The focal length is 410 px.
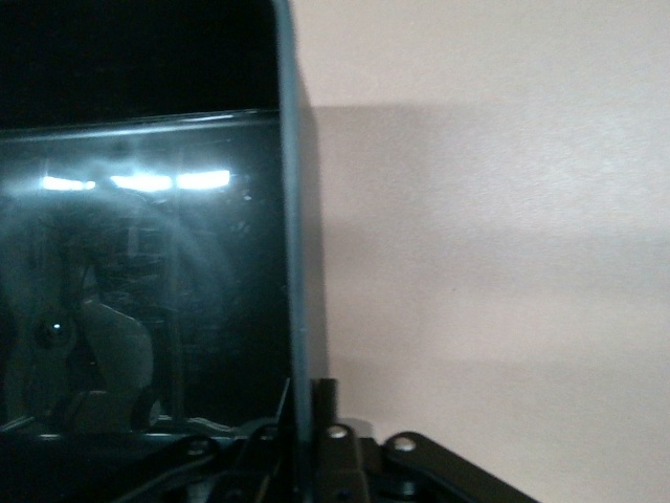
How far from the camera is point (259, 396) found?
0.22m

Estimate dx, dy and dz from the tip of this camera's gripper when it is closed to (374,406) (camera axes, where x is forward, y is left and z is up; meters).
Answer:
(0.054, -0.030, -0.022)

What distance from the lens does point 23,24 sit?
12.6 centimetres

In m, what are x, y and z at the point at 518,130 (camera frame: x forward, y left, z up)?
(0.196, -0.088, 0.060)

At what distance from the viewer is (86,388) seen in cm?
23.2

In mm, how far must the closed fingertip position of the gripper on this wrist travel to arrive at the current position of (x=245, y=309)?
73

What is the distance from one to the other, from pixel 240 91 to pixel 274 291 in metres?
0.10

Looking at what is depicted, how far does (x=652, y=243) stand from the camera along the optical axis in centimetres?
19.5

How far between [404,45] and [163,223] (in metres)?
0.15

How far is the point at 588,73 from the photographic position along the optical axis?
19.1cm

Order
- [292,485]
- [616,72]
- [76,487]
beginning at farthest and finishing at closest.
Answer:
[76,487] → [616,72] → [292,485]

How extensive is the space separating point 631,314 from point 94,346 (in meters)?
0.29

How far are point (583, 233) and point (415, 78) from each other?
11.3 cm

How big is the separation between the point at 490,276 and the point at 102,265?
21.0 centimetres

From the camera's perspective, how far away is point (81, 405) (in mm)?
233

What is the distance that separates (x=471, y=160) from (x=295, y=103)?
0.395 ft

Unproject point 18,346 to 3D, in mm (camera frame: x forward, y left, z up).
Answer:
(234, 186, -54)

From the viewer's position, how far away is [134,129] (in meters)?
0.21

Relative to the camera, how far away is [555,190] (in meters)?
0.20

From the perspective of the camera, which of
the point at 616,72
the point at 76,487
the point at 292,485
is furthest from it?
the point at 76,487

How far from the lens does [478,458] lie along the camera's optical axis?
0.692 feet

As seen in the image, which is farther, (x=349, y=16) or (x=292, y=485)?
(x=349, y=16)

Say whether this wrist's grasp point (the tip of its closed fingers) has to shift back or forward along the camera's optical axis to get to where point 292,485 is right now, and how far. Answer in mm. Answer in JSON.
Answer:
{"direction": "back", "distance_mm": 47}

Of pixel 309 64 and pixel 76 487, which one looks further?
pixel 76 487

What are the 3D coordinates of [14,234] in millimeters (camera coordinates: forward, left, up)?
(227, 183, 11)

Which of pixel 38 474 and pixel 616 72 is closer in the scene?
pixel 616 72

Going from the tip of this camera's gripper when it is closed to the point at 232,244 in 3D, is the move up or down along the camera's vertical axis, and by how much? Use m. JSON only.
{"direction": "up", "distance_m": 0.064}
